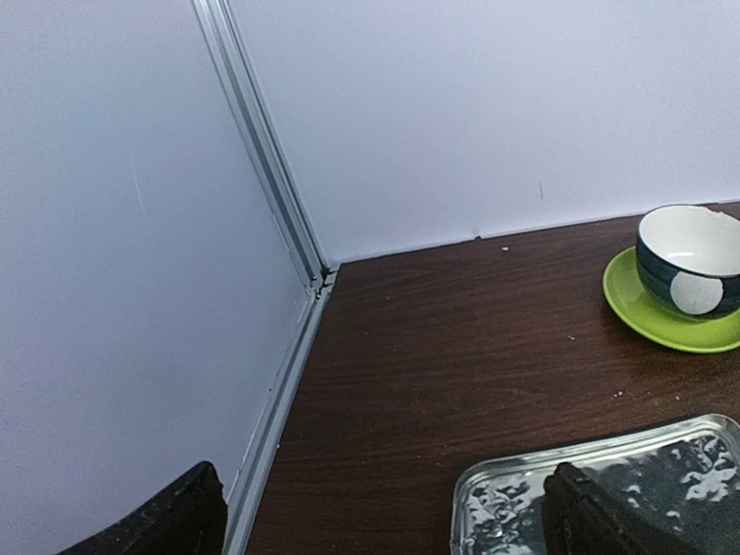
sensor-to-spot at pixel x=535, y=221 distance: 18.3 inches
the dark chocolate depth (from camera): not in this picture
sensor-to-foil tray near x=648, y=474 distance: 6.8 inches
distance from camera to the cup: 10.7 inches
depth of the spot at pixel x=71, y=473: 5.9 inches
